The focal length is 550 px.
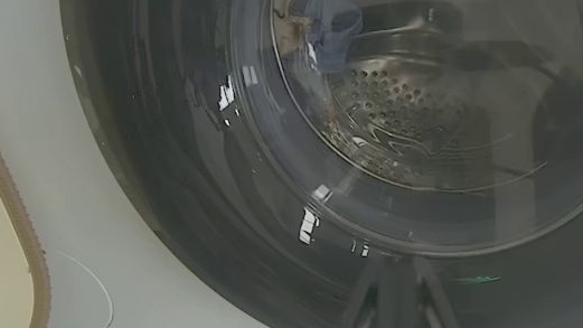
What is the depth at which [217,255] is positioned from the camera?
0.438m

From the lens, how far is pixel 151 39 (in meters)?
0.389

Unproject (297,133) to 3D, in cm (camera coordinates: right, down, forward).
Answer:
(0.6, -2.2, 43.4)

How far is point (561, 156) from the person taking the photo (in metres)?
0.368

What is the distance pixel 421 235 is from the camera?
1.375 ft

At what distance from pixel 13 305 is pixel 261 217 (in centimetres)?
20.7

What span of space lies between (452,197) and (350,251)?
0.091 metres

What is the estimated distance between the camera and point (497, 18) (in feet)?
1.186

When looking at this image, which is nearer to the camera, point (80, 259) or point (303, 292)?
point (303, 292)

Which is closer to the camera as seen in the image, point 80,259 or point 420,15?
point 420,15

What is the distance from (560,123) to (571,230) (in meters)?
0.080

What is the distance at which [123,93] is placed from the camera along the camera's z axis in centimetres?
40.5

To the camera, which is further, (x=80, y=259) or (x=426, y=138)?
(x=80, y=259)

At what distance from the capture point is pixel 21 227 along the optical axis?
463 mm

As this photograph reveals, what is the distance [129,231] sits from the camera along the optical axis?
510mm

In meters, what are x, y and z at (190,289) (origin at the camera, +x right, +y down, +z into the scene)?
(-0.089, 0.117, 0.522)

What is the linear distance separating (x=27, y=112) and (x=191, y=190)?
6.00 inches

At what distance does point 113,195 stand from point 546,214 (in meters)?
0.355

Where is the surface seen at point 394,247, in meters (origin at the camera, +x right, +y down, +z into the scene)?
(0.081, 0.067, 0.421)

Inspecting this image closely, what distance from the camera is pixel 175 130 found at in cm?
41.4

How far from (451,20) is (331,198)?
0.163m
